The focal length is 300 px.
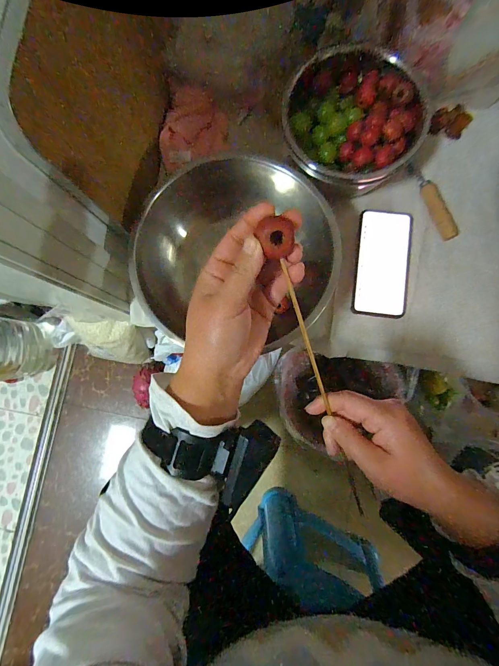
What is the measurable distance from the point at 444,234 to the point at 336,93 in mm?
258

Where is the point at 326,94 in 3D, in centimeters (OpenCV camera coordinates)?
(11.0, -33.8, 42.9)

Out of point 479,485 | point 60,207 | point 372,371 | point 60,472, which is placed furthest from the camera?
point 60,472

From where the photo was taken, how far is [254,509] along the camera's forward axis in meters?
0.694

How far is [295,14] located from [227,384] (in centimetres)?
49.6

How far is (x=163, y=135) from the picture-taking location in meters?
0.466

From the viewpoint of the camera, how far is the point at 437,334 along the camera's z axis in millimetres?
458

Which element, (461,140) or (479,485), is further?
(461,140)

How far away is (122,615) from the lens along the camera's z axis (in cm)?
19.7

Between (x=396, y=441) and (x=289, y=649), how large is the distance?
16.9 centimetres

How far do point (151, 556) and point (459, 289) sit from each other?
0.504 m

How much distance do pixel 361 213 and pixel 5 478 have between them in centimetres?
100.7

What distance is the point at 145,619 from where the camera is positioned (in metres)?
0.205

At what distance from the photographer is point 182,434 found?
0.236 meters

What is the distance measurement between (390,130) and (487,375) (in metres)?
0.379

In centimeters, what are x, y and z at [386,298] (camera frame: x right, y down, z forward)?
(20.2, -5.1, 44.4)

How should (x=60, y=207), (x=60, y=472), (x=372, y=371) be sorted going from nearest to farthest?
(x=60, y=207) < (x=372, y=371) < (x=60, y=472)

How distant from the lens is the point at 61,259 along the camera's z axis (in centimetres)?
33.1

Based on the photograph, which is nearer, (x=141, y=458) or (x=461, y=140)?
(x=141, y=458)

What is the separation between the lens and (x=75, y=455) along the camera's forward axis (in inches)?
28.82

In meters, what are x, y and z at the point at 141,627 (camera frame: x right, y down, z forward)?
(-0.071, 0.194, 0.198)

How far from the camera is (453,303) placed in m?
0.453

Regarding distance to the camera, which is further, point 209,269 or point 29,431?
point 29,431
